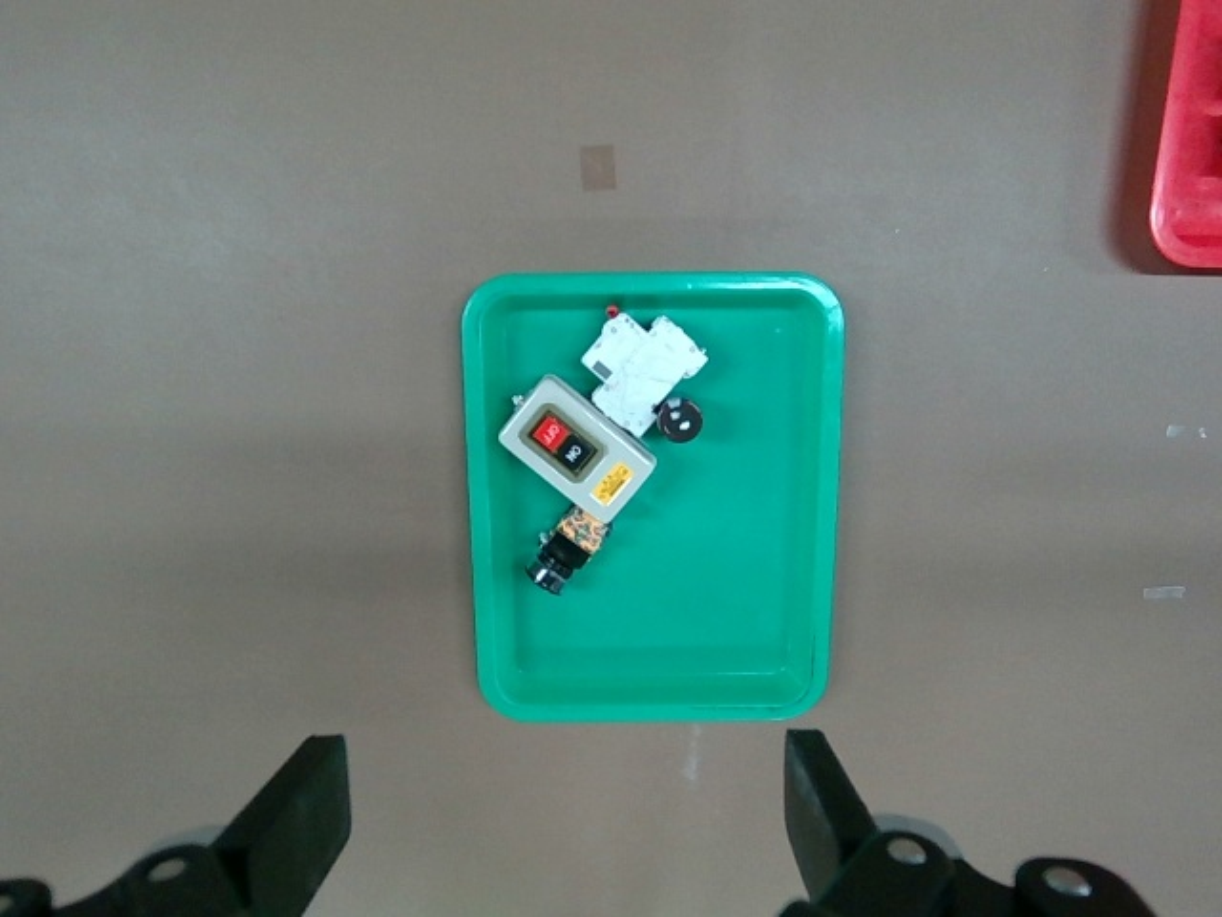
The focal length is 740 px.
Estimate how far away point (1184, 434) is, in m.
0.550
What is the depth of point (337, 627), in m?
0.583
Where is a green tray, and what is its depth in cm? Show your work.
Pixel: (697, 619)
Endpoints: (653, 274), (653, 719)
Size in pixels = 719 − 274 = 445 px
Physical size ≈ 33.3 cm
Distance from the camera = focal length × physical size ÷ size in pixels = 740 × 33.3 ÷ 445 = 55.4 cm
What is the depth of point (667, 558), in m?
0.570
